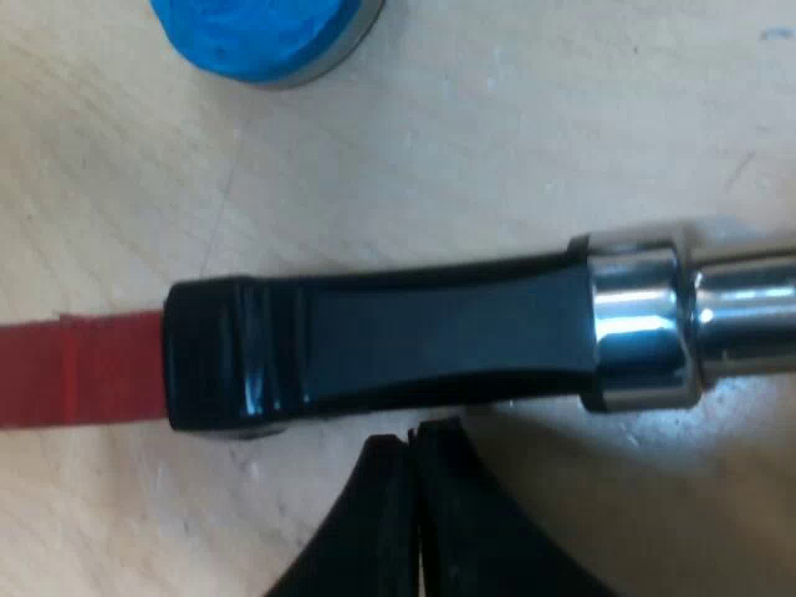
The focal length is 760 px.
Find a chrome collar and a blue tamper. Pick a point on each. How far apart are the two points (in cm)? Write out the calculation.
Chrome collar: pixel (634, 323), depth: about 9.8 cm
Blue tamper: pixel (261, 31), depth: about 13.7 cm
Offset across the image: about 7.6 cm
Depth offset = 13.7 - 9.8 = 3.9 cm
Straight-line distance = sqrt(offset across the image^2 + depth offset^2) = sqrt(7.6^2 + 3.9^2) = 8.5 cm
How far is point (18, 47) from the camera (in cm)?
18.7
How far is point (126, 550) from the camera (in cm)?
16.7
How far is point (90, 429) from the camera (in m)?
0.173
